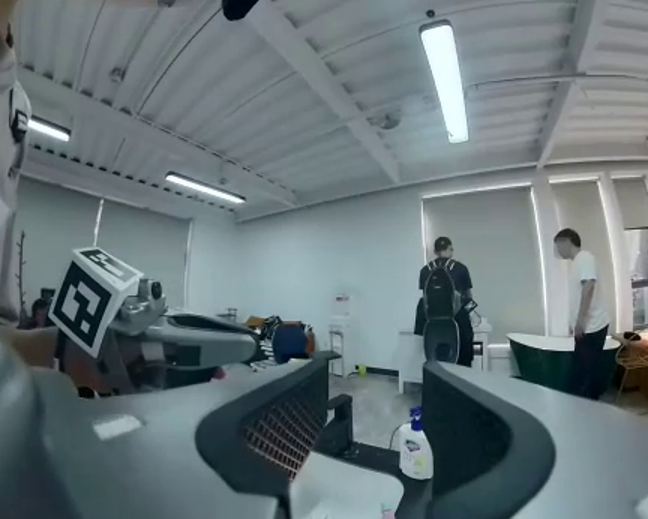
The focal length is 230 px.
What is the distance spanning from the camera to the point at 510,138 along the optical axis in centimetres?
175.9

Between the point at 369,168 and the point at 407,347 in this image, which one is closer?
the point at 407,347

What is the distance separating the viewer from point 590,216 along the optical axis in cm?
154.1

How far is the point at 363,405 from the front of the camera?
204.8 cm

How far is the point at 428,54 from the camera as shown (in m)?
0.902

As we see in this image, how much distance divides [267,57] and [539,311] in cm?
374.9

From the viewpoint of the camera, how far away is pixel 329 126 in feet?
6.978

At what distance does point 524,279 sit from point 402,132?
230.7 cm

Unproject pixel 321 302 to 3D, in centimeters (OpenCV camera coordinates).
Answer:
(-4.6, 67.4, 359.4)

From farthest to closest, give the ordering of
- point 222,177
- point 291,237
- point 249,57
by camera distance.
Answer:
1. point 291,237
2. point 222,177
3. point 249,57

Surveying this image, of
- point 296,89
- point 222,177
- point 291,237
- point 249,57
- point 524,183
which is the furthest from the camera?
point 291,237

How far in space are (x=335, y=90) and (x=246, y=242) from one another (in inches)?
152.28

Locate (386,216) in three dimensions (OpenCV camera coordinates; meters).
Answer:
(0.889, -0.628, 3.159)

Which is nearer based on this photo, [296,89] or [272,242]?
[296,89]

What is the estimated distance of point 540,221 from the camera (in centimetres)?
192.0

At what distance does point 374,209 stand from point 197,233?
11.477 feet

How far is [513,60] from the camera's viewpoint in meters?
0.924

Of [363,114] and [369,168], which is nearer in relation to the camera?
[363,114]

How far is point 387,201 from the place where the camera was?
317.6 cm

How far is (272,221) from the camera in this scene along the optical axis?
4.506 metres

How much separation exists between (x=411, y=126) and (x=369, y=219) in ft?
5.081

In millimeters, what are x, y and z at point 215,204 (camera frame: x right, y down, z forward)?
(-2268, -1095, 4592)

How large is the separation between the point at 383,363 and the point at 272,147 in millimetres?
3114
